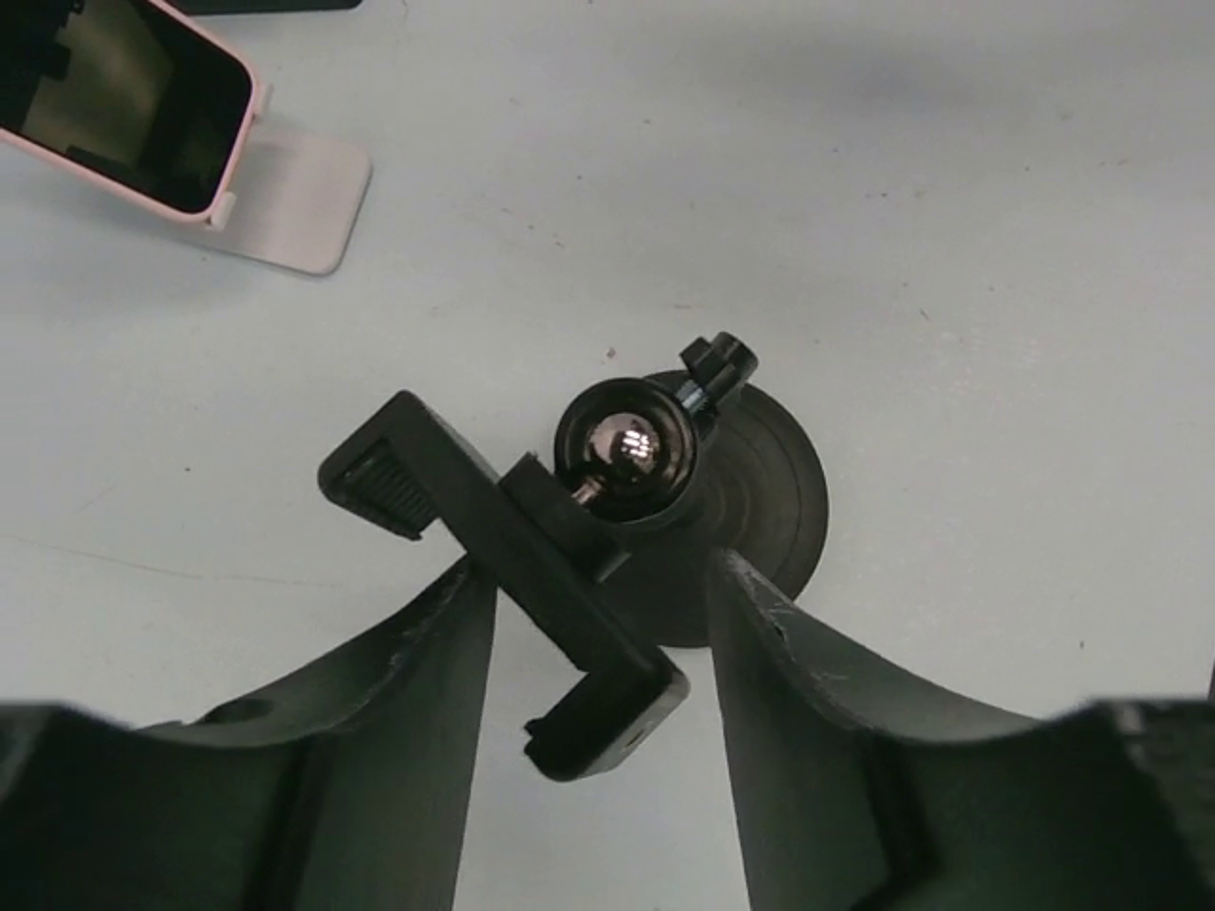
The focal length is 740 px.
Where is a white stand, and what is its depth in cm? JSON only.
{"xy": [293, 200], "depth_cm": 35.7}
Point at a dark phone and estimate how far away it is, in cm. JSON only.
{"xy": [111, 86], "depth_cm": 27.8}
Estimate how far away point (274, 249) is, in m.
0.356
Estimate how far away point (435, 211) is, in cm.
34.8
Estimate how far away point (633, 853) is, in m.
0.296
